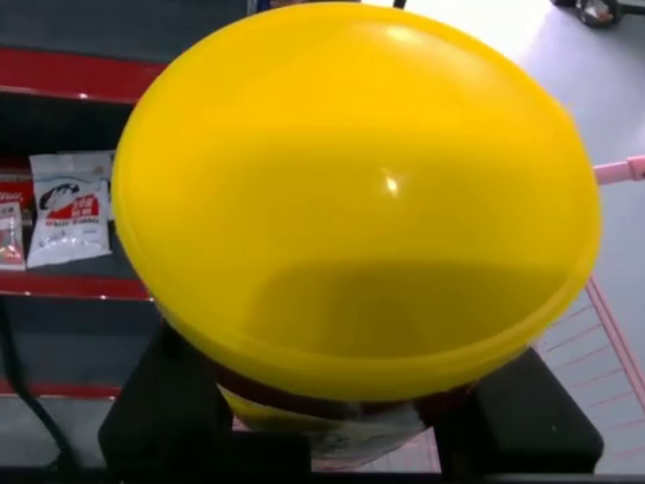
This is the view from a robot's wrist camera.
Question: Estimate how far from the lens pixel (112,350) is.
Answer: 100.4cm

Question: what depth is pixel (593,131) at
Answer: 235.8cm

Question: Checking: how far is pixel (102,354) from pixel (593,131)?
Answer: 247.1cm

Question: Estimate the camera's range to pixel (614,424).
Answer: 134.1cm

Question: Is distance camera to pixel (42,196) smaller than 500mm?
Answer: nope

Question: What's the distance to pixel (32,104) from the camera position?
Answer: 75.2cm

